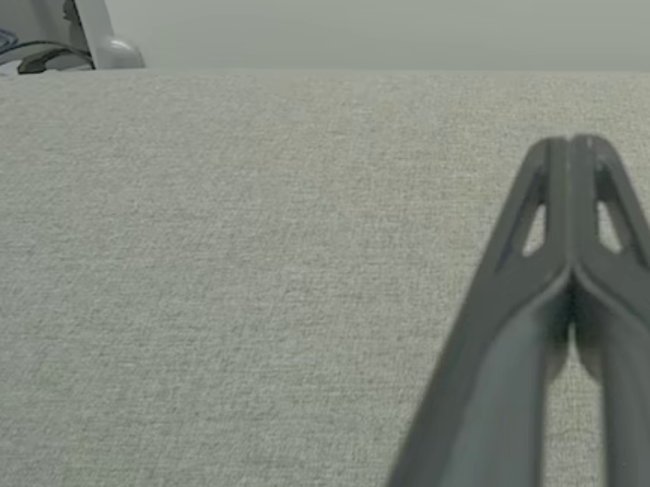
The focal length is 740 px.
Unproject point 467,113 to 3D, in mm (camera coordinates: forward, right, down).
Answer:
(409, 78, -72)

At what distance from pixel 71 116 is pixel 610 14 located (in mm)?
454

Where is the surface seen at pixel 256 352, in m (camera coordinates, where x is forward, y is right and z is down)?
(0.298, -0.023, 0.039)

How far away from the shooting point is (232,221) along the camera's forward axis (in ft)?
1.17

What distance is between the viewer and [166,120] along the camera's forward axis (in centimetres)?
43.9

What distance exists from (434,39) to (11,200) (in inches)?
16.78

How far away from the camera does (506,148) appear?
0.37m

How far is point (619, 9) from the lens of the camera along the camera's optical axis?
0.62 metres

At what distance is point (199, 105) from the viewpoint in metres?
0.45

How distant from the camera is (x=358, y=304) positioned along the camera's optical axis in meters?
0.31

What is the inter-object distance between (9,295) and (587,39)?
52.3 centimetres

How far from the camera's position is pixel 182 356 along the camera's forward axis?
30.4cm

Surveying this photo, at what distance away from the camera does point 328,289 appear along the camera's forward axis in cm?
31.5

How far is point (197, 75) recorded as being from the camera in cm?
49.3

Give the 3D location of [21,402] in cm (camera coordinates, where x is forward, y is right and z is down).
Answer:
(30.2, -10.0, 5.2)

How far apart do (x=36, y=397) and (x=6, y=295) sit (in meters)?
0.06

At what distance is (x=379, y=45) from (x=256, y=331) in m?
0.48

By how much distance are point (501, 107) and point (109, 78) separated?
0.838 feet
